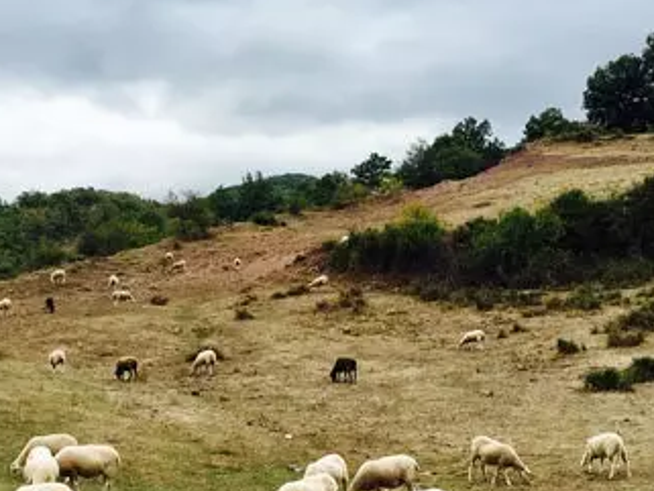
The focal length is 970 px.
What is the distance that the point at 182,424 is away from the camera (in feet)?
90.8

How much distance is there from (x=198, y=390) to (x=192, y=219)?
41.2m

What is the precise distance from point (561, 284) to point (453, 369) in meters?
17.5

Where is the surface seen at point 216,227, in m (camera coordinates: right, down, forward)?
(-8.45, -1.37, 74.18)

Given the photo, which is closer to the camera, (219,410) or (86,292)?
(219,410)

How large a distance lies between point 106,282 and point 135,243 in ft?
53.5

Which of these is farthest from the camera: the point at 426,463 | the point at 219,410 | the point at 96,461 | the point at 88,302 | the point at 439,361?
the point at 88,302

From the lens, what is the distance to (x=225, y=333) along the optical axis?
142 feet

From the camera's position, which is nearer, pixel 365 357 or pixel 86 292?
pixel 365 357

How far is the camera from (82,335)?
43036 millimetres

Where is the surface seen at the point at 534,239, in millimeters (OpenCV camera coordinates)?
(11307, -298, 52907)

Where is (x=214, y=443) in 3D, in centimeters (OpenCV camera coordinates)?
(-305, 537, 2592)

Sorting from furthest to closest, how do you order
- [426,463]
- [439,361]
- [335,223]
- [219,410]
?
[335,223] > [439,361] > [219,410] > [426,463]

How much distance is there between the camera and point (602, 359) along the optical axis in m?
34.1

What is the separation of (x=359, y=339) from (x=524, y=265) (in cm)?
1415

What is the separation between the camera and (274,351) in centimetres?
3977

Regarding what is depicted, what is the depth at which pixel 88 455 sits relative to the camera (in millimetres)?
19441

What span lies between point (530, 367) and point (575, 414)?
21.7 feet

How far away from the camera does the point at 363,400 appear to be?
3179cm

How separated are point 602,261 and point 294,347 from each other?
21057 mm

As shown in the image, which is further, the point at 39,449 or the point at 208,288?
the point at 208,288

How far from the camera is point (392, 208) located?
7636 centimetres

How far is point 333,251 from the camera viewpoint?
59.6m
